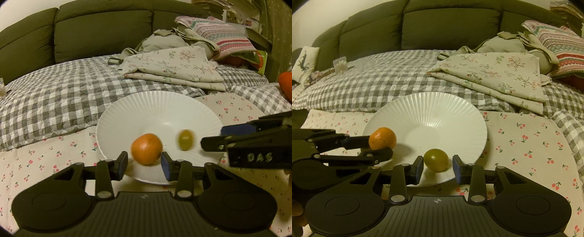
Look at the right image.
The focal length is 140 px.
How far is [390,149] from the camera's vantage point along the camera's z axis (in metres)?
0.184

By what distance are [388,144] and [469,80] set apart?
227 mm

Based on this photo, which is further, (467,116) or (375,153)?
(467,116)

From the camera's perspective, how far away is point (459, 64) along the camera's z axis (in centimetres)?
36.0

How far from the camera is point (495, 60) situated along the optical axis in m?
0.371

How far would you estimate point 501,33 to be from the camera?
18.82 inches

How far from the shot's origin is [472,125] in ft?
0.743

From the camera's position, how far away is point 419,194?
0.570 ft

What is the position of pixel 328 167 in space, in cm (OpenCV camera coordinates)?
(-9.4, 3.6, 8.4)

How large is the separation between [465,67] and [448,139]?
0.700 ft

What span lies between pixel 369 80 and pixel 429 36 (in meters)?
0.484

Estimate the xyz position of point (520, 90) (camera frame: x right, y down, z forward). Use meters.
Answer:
(0.193, -0.083, 0.271)

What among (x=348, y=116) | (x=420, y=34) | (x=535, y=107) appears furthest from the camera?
(x=420, y=34)

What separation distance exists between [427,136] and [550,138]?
242 millimetres

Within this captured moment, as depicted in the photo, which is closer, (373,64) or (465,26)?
(373,64)

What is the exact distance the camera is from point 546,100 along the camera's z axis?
25.8cm

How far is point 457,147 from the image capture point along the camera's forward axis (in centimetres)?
21.3

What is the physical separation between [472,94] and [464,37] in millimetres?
488

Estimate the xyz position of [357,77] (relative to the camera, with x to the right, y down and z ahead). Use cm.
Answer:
(-26.4, -15.9, 36.6)

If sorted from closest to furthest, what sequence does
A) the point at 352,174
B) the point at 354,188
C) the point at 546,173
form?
1. the point at 354,188
2. the point at 352,174
3. the point at 546,173

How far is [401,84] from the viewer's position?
1.065ft

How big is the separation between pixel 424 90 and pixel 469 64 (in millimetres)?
172

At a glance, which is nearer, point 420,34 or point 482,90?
point 482,90
